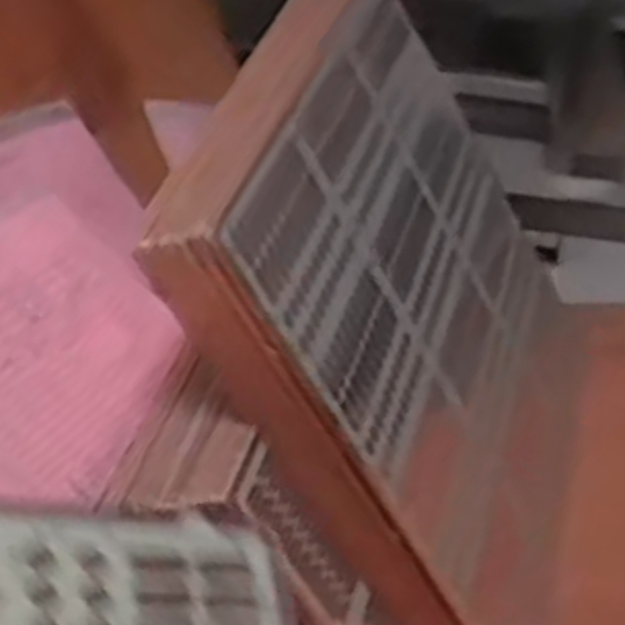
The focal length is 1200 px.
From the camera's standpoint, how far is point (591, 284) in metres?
1.12

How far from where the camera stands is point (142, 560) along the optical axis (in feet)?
1.21

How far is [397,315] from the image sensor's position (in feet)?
2.47

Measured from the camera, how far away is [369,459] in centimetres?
66.5

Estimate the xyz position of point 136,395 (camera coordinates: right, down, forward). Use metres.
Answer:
(-0.101, 0.048, 0.688)

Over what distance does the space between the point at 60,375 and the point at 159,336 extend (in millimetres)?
74

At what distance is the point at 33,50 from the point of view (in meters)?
0.78

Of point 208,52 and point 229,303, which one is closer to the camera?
point 229,303

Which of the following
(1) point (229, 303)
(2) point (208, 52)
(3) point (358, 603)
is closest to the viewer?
(1) point (229, 303)

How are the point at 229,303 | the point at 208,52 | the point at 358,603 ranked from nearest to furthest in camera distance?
the point at 229,303, the point at 358,603, the point at 208,52

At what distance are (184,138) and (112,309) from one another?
0.361 feet

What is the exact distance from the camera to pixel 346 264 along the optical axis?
28.03 inches

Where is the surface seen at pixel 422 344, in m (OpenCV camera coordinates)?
(0.070, 0.021, 0.769)

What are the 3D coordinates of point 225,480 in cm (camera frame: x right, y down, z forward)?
(-4.5, 8.7, 61.6)

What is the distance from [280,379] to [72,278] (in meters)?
0.16

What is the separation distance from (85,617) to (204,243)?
270 mm

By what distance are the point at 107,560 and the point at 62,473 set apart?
26.4 cm

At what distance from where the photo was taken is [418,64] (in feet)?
2.96

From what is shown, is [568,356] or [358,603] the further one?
[568,356]

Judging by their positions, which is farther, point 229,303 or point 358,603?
point 358,603

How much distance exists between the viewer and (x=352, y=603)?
0.69 metres

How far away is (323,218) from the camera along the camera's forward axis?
695 mm

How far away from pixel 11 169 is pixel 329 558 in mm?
296
